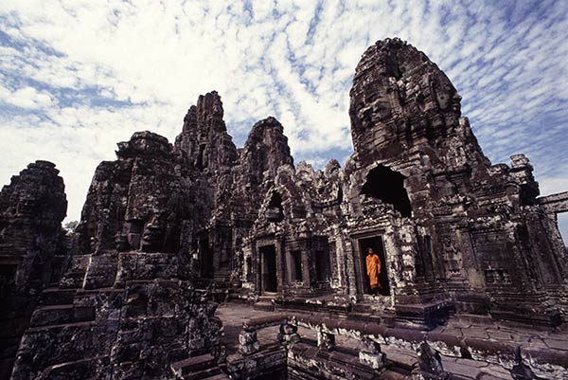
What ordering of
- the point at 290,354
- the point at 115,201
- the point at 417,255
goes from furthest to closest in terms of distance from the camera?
1. the point at 417,255
2. the point at 290,354
3. the point at 115,201

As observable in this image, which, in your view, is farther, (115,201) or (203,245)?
(203,245)

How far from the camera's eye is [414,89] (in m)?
11.1

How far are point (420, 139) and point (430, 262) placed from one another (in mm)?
4947

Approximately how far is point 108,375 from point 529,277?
411 inches

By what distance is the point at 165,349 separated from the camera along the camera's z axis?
160 inches

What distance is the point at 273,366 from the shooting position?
5.59 metres

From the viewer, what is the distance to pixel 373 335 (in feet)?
13.4

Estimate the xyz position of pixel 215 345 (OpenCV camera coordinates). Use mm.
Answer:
(-1286, 2910, 4602)

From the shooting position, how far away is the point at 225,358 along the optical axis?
4.93m

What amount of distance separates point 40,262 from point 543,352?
20.3 meters

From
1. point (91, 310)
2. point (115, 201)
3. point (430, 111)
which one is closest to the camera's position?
point (91, 310)

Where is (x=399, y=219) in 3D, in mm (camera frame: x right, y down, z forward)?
(3792, 967, 8094)

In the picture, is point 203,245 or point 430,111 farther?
point 203,245

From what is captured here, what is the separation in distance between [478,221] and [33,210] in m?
21.5

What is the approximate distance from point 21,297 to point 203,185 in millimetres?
7158

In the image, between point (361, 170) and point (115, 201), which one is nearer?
point (115, 201)

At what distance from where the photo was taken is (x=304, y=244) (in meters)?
11.5

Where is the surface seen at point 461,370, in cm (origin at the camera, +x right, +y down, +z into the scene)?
(333, 339, 460)

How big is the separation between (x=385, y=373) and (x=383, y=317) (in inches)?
147

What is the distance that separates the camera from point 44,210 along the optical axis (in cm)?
1449

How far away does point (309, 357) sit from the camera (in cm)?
532

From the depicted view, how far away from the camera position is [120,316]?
391 cm
